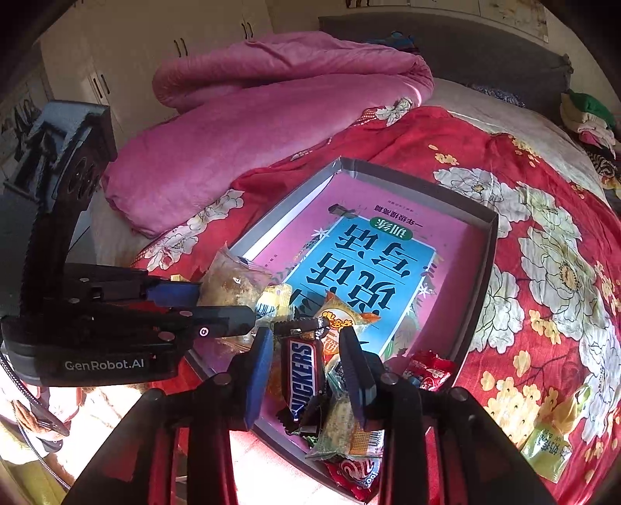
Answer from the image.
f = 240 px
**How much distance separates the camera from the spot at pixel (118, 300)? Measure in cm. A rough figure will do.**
12 centimetres

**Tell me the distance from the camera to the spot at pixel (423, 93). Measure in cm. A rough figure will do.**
56 centimetres

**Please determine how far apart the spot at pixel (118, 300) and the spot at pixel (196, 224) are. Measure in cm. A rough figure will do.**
25 centimetres

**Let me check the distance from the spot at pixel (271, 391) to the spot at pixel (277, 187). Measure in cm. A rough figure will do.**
25 centimetres

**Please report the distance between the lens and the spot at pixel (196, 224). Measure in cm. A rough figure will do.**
34 centimetres

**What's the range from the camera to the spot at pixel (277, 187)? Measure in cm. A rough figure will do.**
31 centimetres

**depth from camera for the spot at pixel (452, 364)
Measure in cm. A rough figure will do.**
13 centimetres

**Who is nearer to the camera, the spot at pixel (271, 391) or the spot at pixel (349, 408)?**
The spot at pixel (349, 408)

